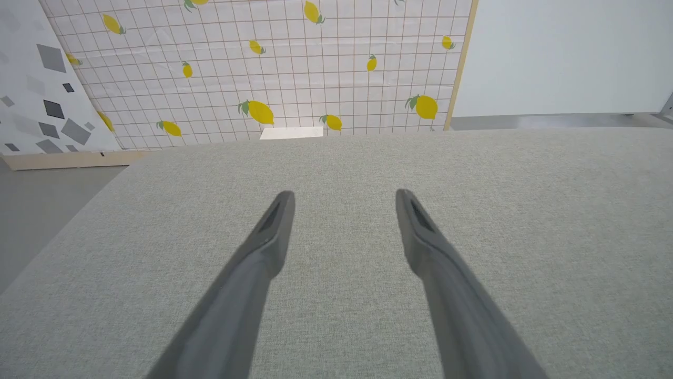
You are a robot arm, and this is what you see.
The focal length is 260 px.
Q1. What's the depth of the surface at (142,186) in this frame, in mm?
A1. The surface at (142,186) sits about 348 mm away.

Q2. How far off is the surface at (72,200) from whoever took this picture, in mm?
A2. It's roughly 902 mm from the lens.

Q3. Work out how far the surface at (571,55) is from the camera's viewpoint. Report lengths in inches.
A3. Close to 39 in.

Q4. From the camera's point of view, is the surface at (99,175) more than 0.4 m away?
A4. Yes.

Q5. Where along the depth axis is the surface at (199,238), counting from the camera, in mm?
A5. 260 mm.

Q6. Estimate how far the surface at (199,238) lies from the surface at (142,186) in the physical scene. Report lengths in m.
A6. Roughly 0.16 m in a straight line.

